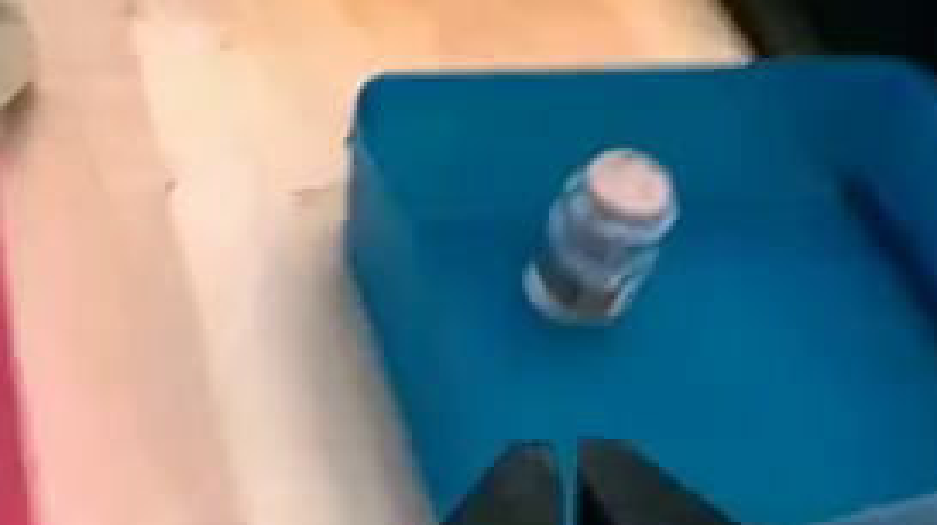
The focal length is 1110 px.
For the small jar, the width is 0.041 metres.
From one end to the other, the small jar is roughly 0.066 metres.
